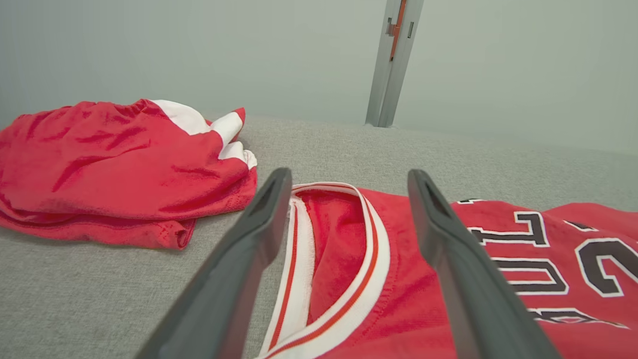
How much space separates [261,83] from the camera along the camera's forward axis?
70.5 centimetres

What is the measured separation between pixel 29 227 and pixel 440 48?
74.8 centimetres

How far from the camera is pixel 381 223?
0.22m

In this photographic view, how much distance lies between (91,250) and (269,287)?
0.442 ft

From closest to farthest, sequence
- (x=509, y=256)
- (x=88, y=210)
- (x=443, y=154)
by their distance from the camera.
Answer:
1. (x=509, y=256)
2. (x=88, y=210)
3. (x=443, y=154)

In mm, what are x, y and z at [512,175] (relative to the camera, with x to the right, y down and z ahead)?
(247, -5, 355)

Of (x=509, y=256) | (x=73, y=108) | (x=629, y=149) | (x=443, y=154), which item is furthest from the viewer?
(x=629, y=149)

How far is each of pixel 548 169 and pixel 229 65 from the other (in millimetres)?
658

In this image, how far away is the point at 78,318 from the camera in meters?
0.19

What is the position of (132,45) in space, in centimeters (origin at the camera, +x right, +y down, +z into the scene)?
(-41.5, -29.9, 65.3)

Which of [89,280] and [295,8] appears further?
[295,8]

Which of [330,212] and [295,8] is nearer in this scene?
[330,212]

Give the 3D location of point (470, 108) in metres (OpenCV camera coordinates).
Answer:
(0.406, -0.190, 0.741)

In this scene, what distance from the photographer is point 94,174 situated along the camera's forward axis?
25.0 centimetres

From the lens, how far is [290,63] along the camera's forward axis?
678mm

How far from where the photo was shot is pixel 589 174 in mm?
387

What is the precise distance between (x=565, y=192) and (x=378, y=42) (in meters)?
0.49

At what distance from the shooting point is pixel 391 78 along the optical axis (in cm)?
70.1

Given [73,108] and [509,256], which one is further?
[73,108]

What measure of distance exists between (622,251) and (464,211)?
0.11 meters

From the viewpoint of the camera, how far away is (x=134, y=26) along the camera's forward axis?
630 mm

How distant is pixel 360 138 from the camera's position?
0.40 metres

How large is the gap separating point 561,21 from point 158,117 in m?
0.86
